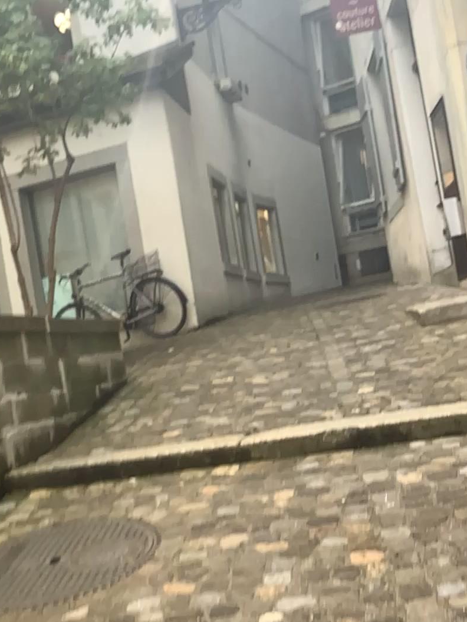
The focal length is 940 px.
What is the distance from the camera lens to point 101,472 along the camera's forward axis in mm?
4068

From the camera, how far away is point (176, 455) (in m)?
4.08

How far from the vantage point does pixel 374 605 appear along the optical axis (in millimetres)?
2495

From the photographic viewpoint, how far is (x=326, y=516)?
3158mm

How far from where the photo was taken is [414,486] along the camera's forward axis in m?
3.29

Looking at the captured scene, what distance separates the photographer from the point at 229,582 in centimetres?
276

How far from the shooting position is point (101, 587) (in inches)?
113

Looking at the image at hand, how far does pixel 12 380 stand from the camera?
4.36 metres
